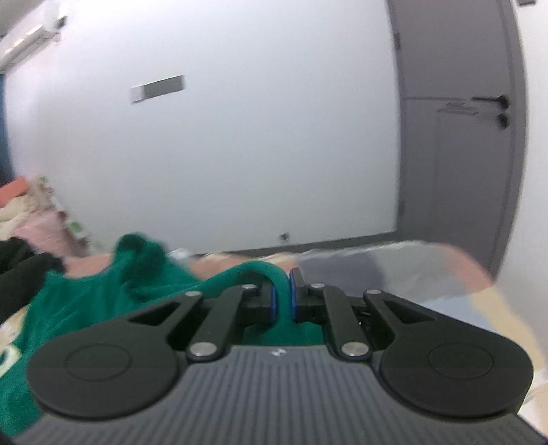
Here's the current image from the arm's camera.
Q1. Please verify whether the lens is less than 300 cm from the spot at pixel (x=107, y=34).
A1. yes

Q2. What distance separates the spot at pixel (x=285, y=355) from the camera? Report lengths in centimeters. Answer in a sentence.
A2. From where the picture was taken, the spot at pixel (x=285, y=355) is about 5.8 cm away.

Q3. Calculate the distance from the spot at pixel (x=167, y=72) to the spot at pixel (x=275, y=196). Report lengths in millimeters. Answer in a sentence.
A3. The distance from the spot at pixel (x=167, y=72) to the spot at pixel (x=275, y=196) is 1002 mm.

